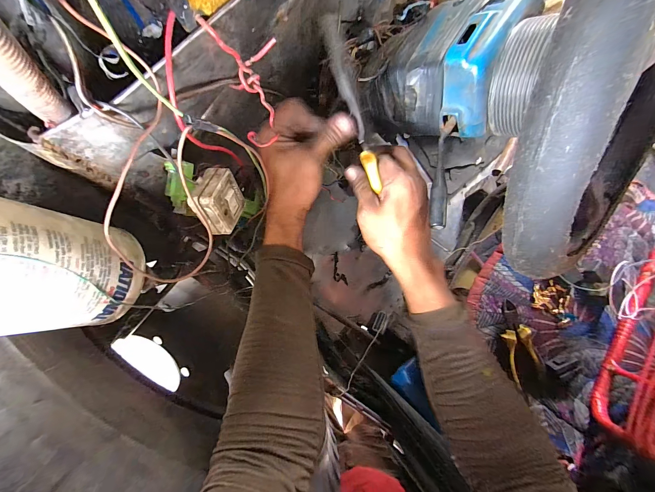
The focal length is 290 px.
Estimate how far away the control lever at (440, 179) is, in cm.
29.7
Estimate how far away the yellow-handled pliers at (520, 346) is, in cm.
47.9
